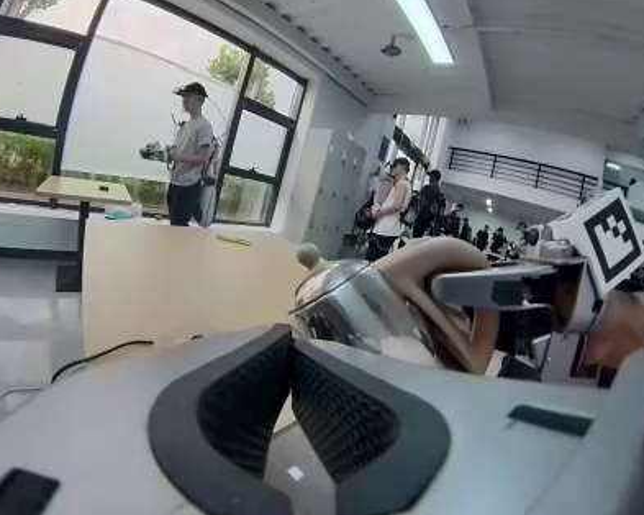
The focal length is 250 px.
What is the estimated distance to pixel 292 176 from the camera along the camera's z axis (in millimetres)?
3138

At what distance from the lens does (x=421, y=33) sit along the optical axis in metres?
1.458

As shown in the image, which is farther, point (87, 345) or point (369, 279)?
point (87, 345)

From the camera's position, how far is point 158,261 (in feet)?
2.103

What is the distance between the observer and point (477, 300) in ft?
0.590

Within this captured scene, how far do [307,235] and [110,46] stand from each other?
289.7cm

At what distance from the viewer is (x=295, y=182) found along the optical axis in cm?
307.9

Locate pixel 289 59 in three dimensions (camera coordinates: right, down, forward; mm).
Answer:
(-341, -2367, 2394)

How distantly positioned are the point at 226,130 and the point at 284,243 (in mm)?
1933

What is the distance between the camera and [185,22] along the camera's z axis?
5.065 ft

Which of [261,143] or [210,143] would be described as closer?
[210,143]

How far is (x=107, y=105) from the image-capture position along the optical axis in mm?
1433

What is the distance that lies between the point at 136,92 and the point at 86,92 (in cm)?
46.9

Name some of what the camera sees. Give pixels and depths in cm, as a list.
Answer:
- kettle [369,304]: 18.6 cm

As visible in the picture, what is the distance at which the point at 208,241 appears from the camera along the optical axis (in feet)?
3.157

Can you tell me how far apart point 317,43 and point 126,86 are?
2.225 m

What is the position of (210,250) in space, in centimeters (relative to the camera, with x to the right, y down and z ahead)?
(-41.8, -2.1, 87.5)

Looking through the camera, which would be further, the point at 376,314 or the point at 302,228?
the point at 302,228
